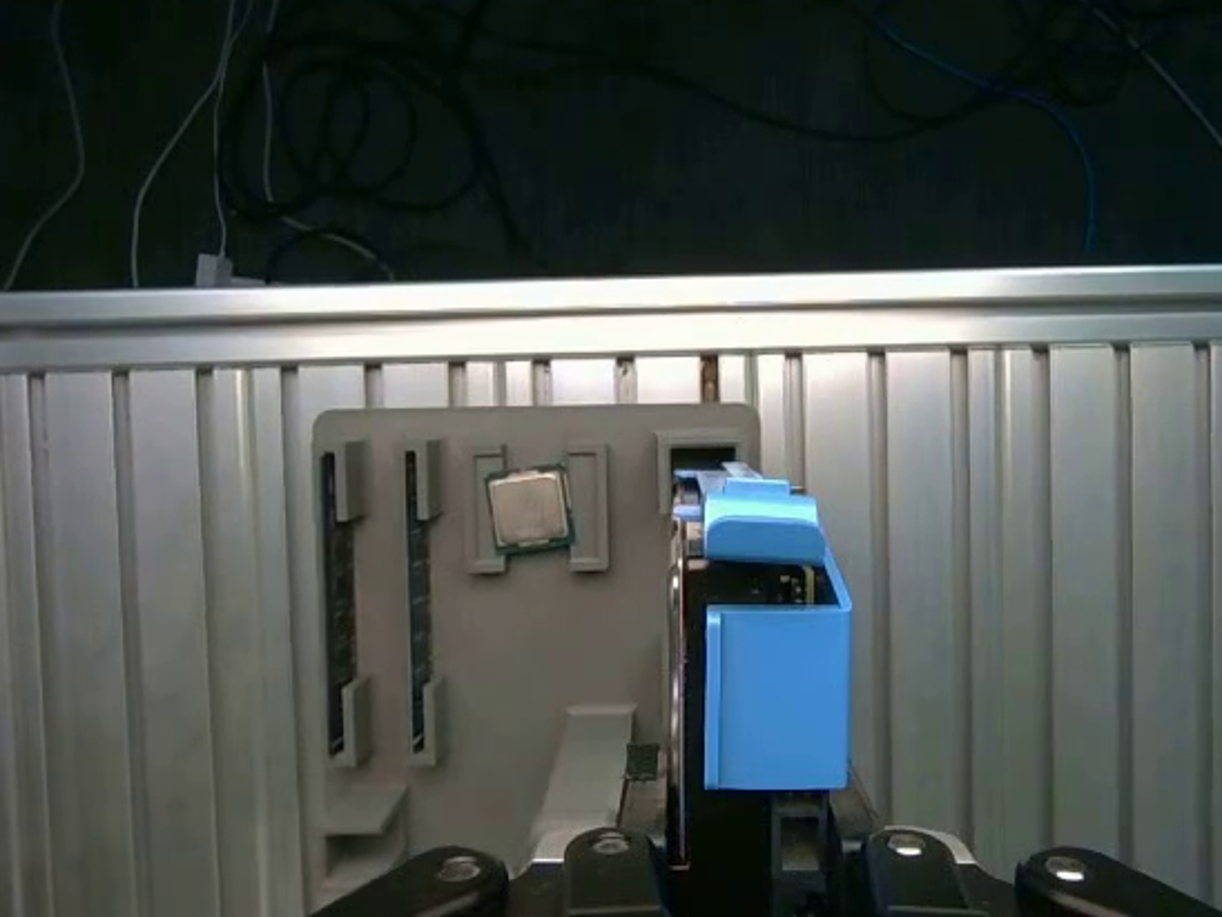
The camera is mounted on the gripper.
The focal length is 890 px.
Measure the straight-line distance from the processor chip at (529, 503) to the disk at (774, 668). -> ~29.8cm
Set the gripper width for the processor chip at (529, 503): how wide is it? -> Approximately 3.4cm.
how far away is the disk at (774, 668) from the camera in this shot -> Roughly 11.3cm from the viewpoint.
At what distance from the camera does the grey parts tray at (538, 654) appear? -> I'd estimate 41.2cm.
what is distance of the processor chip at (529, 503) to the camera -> Estimated at 39.9cm.
